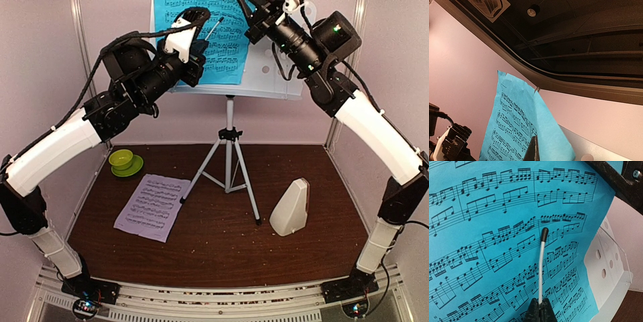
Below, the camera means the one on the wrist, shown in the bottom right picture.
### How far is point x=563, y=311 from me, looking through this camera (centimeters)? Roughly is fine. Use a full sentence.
The distance from the camera to point x=563, y=311 comes out to 13 centimeters.

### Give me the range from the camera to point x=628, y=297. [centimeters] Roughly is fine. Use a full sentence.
In camera coordinates, point x=628, y=297 has a depth of 53 centimeters.

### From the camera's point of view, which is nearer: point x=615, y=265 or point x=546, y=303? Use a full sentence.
In the depth comparison of point x=615, y=265 and point x=546, y=303, the closer one is point x=546, y=303.

